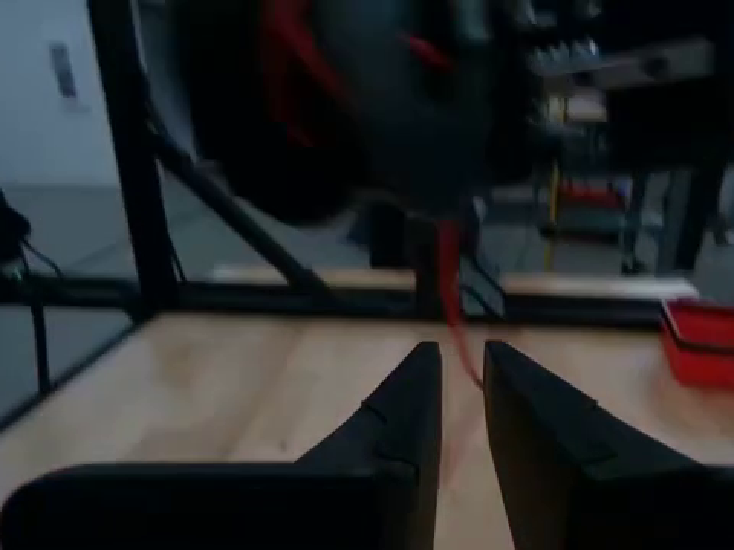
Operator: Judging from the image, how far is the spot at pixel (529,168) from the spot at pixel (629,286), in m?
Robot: 0.618
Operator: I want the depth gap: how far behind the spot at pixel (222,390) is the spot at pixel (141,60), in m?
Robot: 0.076
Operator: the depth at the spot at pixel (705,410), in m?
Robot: 0.425
